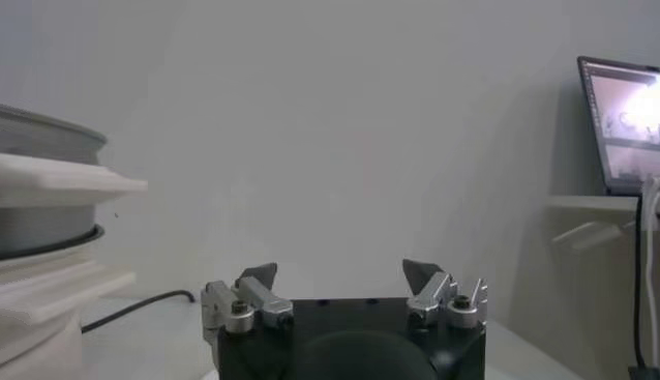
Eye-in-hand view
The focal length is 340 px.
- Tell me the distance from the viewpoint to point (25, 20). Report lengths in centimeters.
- 52.0 cm
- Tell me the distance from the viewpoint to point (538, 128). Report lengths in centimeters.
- 62.4 cm
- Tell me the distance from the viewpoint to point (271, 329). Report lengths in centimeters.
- 14.6 cm
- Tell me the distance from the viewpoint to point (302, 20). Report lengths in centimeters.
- 56.3 cm
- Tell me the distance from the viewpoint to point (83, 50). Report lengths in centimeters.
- 52.6 cm
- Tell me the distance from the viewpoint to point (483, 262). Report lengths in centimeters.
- 60.6 cm
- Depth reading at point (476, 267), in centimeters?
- 60.4 cm
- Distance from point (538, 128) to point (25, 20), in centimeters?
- 86.4 cm
